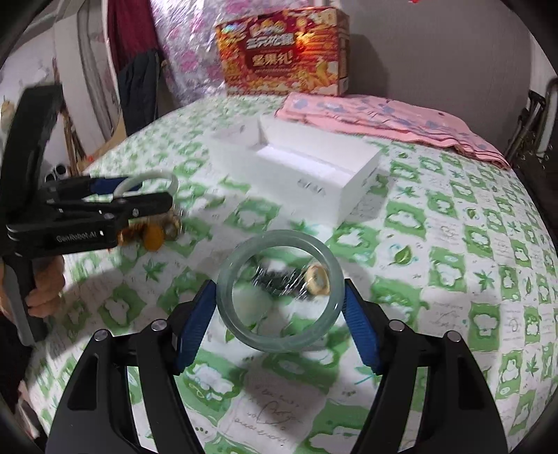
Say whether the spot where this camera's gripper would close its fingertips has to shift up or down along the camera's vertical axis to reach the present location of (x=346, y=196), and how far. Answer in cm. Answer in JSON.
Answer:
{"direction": "up", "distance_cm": 6.2}

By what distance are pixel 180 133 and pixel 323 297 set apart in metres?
0.423

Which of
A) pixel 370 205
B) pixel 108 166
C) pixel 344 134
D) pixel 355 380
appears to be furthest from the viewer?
pixel 108 166

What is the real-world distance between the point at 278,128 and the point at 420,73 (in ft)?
2.053

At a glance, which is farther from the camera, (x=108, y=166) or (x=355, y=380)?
(x=108, y=166)

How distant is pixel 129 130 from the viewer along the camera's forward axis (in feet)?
3.143

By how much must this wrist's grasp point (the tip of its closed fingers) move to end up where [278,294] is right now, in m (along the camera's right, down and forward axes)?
(0.000, 0.009, 0.016)

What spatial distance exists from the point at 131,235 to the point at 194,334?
0.170m

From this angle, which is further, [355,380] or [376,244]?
[376,244]

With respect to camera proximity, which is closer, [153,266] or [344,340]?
[344,340]

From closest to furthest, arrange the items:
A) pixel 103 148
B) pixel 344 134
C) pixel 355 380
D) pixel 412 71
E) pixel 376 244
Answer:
pixel 355 380
pixel 376 244
pixel 344 134
pixel 412 71
pixel 103 148

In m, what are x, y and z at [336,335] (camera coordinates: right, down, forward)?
(0.037, 0.068, 0.121)

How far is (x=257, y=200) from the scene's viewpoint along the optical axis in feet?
0.711

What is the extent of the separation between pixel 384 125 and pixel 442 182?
16.5 centimetres

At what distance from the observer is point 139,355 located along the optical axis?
0.051 m

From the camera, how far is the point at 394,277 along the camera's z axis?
14.4cm

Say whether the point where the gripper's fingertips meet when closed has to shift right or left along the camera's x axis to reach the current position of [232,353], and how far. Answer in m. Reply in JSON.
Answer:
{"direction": "left", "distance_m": 0.029}

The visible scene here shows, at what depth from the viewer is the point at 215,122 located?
0.410 meters

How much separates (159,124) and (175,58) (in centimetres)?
57.3

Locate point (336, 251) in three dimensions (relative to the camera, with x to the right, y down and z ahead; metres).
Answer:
(0.048, 0.018, 0.166)

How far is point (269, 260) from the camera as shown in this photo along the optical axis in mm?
167

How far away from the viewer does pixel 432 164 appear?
0.835 feet

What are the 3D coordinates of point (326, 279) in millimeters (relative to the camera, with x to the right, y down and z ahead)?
(34, 35, 144)

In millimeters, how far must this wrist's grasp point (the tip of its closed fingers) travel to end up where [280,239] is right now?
30

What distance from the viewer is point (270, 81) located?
1.770 ft

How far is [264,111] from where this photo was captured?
1.409ft

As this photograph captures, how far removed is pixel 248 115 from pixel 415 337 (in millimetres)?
476
